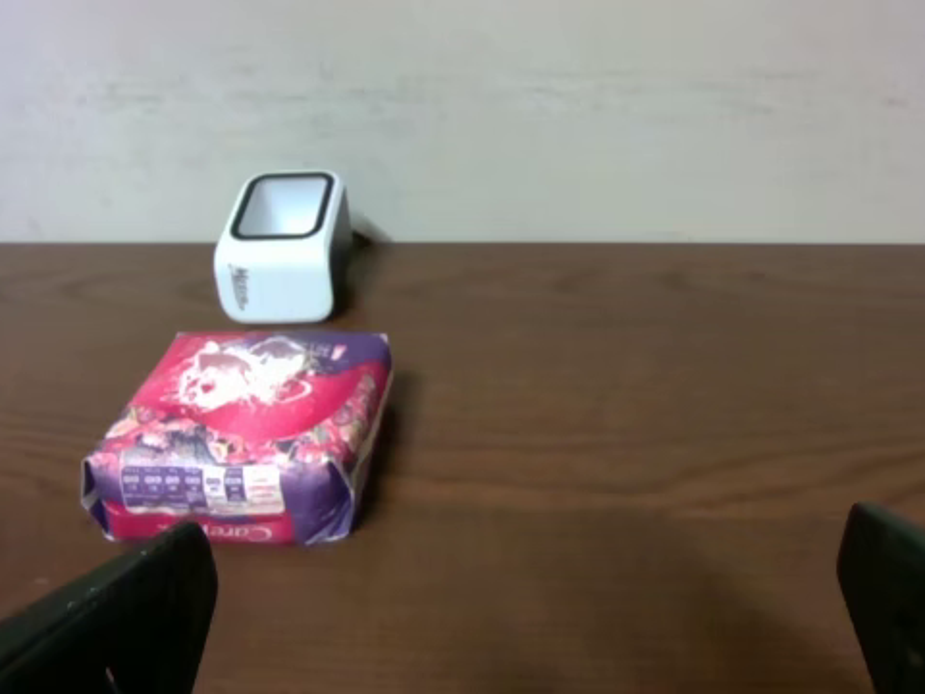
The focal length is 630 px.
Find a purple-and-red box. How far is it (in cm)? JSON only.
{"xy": [234, 450], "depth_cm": 28.1}
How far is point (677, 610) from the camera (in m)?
0.264
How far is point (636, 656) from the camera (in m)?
0.248
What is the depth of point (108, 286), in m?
0.554
